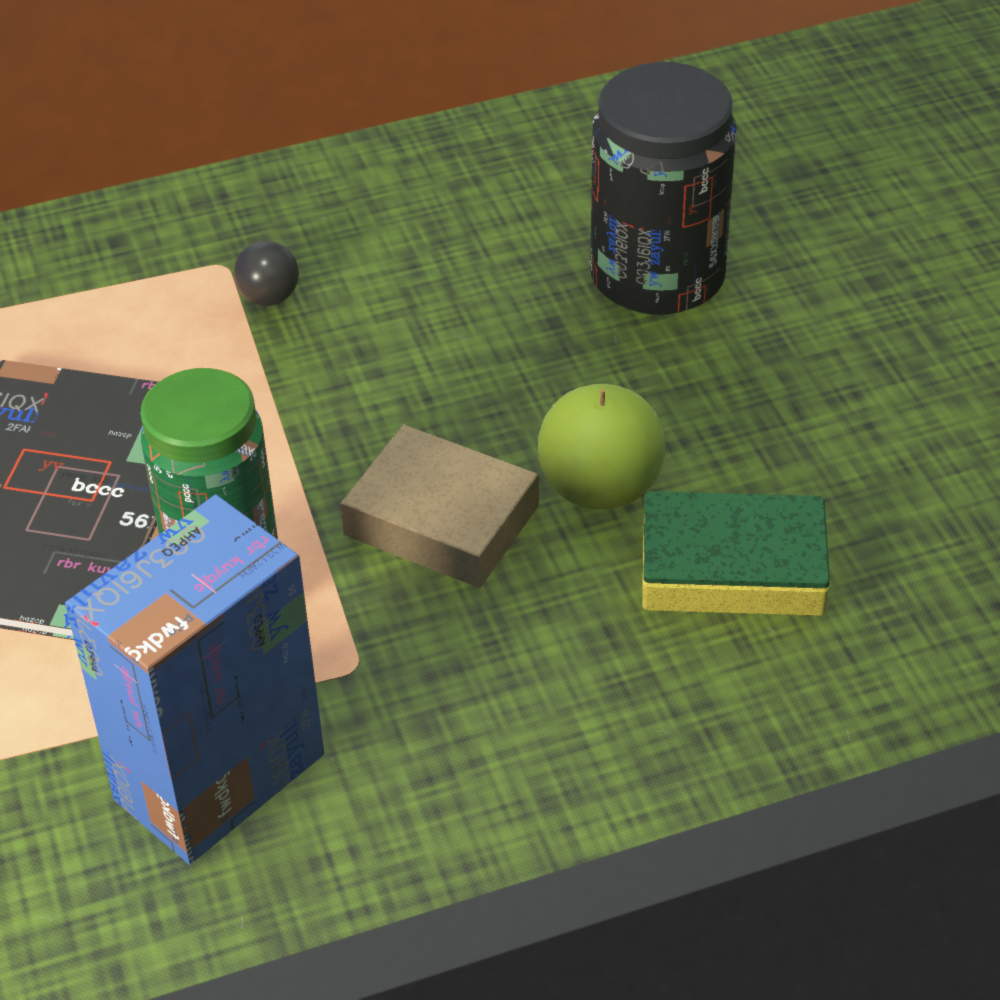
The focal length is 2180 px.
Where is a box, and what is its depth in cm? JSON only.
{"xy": [440, 505], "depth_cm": 119.2}
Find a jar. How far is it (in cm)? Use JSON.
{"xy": [661, 187], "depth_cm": 125.7}
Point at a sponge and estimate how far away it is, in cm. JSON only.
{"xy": [735, 553], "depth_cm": 116.1}
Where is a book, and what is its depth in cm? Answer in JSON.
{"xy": [67, 488], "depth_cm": 122.9}
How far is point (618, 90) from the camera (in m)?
1.270
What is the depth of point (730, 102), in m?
1.261
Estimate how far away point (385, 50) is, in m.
2.874
